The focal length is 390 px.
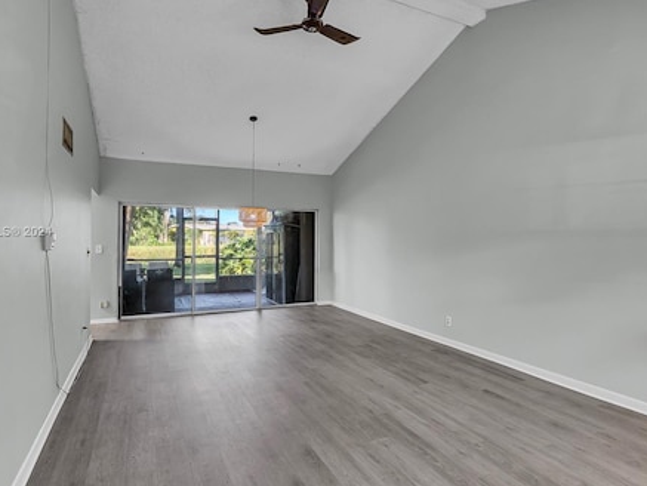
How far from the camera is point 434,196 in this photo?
5.33 metres

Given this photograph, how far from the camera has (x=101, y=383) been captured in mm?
3903

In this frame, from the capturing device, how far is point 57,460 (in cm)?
259

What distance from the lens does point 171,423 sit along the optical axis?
3.07 m

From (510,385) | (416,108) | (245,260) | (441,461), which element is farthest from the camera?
(245,260)

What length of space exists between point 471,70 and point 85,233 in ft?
16.1

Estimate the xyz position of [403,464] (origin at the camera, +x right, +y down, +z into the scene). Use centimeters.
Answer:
(51, 140, 251)

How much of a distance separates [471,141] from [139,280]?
5854 mm

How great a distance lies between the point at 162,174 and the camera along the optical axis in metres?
6.91

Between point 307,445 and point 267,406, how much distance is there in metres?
0.71

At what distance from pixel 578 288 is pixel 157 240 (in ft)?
20.9

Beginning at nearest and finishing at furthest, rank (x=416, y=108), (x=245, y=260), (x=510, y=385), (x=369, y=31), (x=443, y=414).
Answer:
1. (x=443, y=414)
2. (x=510, y=385)
3. (x=369, y=31)
4. (x=416, y=108)
5. (x=245, y=260)

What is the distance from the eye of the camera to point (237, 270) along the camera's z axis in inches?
305

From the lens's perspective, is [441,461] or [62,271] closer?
[441,461]

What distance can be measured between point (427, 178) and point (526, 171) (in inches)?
60.6

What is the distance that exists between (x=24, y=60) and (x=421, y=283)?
4.84 metres

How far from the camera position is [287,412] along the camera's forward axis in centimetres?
324

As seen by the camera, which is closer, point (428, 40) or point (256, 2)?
point (256, 2)

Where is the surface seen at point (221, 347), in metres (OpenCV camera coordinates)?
(-1.31, 1.34, 5.13)

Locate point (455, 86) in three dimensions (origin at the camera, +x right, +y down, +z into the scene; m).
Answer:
(1.69, -2.00, 4.90)

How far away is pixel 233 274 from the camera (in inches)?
304

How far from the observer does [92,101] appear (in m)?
5.23

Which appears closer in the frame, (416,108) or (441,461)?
(441,461)
